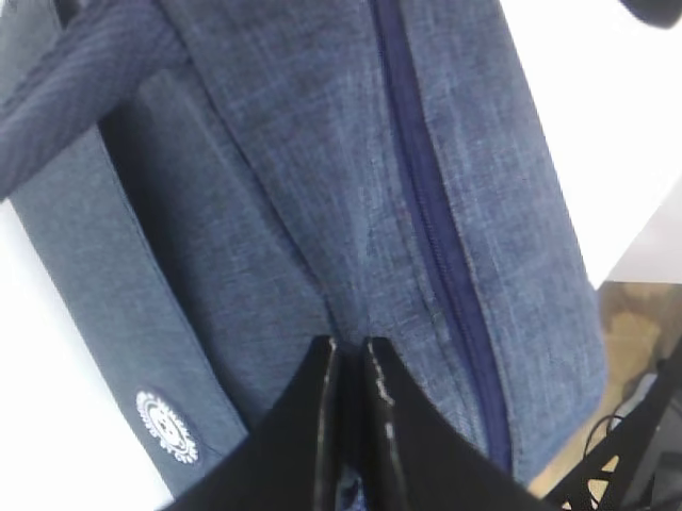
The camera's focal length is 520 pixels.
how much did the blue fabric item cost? i can't tell its price from the photo.
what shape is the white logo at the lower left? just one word round
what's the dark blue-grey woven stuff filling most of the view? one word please fabric
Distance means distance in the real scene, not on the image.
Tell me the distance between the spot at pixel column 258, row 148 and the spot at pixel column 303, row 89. around 1.7 centimetres
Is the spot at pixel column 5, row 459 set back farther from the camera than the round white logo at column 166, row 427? yes
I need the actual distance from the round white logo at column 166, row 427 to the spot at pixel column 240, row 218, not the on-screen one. around 10.1 centimetres
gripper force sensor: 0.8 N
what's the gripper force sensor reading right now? the gripper force sensor reads 0.8 N.
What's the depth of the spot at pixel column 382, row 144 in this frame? around 12.8 centimetres
